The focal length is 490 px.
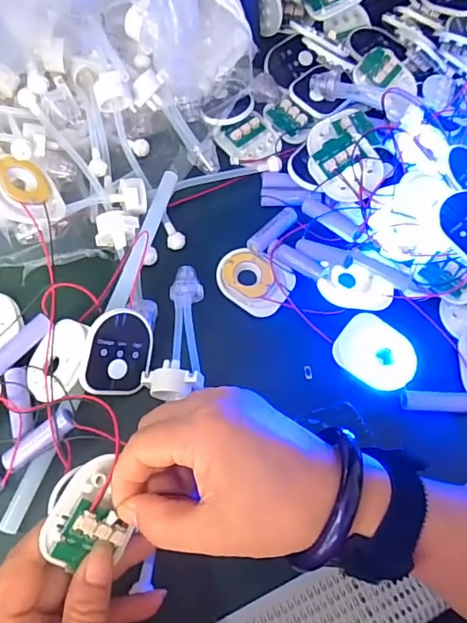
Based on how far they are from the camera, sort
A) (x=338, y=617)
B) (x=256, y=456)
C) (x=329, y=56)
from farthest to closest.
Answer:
(x=329, y=56) > (x=338, y=617) > (x=256, y=456)

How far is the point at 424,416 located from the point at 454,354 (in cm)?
5.6

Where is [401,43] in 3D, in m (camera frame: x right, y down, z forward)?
(0.152, -0.243, 0.449)

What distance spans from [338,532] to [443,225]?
0.244 metres

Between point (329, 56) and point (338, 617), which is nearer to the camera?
point (338, 617)

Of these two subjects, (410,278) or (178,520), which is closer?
(178,520)

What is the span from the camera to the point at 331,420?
1.131 feet

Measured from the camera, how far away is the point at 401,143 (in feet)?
1.269

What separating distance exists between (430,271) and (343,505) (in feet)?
0.716

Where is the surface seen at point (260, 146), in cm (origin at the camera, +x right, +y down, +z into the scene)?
(2.4, -14.5, 43.4)

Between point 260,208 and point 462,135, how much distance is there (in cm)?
18.9

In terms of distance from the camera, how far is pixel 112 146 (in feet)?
1.322

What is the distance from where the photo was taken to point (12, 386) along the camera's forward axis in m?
0.336

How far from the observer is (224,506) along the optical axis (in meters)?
0.219

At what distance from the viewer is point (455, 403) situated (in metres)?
0.347

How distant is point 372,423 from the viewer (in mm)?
343

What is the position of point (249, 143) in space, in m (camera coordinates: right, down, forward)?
(0.014, -0.147, 0.433)

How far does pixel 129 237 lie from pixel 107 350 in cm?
9.4

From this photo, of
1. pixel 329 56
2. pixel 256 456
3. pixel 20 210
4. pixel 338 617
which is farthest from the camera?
pixel 329 56

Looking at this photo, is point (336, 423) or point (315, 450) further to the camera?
point (336, 423)

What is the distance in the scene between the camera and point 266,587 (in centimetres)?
29.5

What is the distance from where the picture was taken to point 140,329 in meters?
0.342

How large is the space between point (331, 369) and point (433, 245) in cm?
12.5
